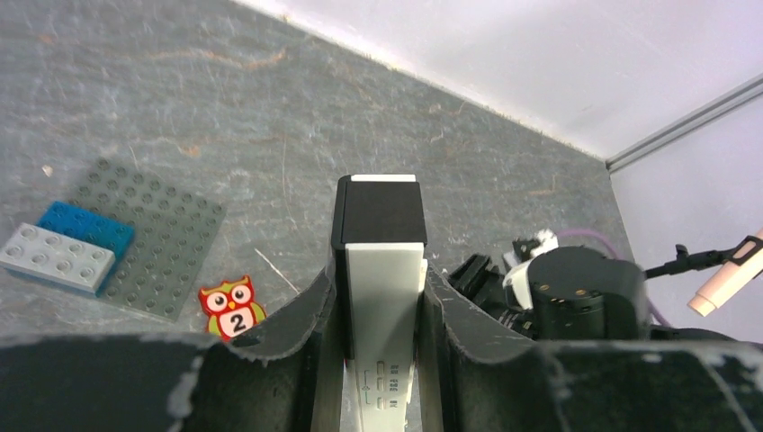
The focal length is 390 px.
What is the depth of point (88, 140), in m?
0.39
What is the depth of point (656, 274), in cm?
62.9
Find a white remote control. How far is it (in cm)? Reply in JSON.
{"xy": [381, 298], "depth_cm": 10.2}
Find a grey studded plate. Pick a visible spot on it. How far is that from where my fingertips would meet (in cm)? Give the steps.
Where the fingertips would meet: at (381, 267), depth ≈ 14.9 cm
Grey studded plate: at (154, 238), depth ≈ 37.1 cm
Forward = object depth − fingertip depth = 37.1 − 14.9 = 22.2 cm
Right of the fingertips ≈ -22.2 cm
Down from the fingertips ≈ 0.1 cm
Distance = √(forward² + right² + down²) = √(22.2² + (-22.2)² + 0.1²) = 31.4 cm
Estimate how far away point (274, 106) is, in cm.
51.5
